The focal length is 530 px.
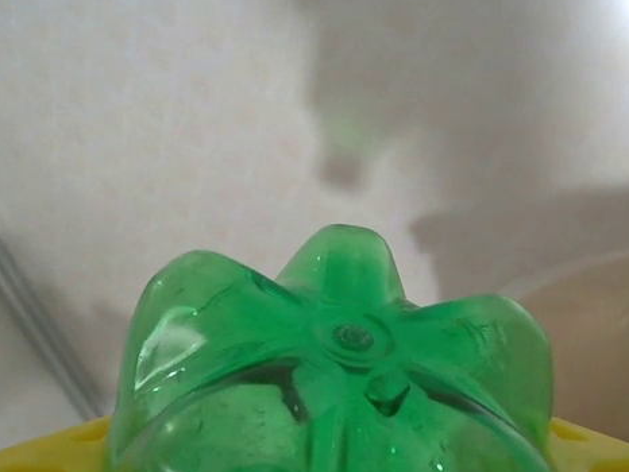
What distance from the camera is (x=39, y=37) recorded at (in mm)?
524

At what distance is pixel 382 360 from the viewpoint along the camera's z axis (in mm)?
71

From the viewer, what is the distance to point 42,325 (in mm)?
827

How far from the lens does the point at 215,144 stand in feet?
1.644

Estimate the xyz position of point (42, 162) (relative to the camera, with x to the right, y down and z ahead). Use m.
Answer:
(-0.322, -0.087, 0.628)

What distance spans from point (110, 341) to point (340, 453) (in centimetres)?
79.3

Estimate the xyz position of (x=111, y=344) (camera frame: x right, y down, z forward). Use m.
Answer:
(-0.299, 0.160, 0.782)

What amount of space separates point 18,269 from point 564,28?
0.773 meters

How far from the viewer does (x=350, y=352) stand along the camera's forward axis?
0.233ft

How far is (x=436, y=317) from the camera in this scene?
8.1cm

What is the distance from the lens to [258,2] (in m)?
0.410

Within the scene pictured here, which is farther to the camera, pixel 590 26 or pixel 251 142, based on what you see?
pixel 251 142

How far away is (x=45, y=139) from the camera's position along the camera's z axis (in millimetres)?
603

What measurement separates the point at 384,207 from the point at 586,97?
0.581 ft

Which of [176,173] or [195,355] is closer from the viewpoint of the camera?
[195,355]

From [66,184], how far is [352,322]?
0.633 m

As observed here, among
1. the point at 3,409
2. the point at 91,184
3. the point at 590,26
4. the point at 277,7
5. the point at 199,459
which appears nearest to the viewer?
the point at 199,459

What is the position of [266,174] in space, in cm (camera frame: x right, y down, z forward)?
(-4.4, -5.7, 49.4)

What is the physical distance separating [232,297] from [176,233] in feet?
1.758

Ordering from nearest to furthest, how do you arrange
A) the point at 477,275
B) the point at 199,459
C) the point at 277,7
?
the point at 199,459 → the point at 277,7 → the point at 477,275

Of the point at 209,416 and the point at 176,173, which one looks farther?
the point at 176,173

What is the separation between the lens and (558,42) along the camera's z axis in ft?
1.124

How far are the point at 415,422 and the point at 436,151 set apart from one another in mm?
372
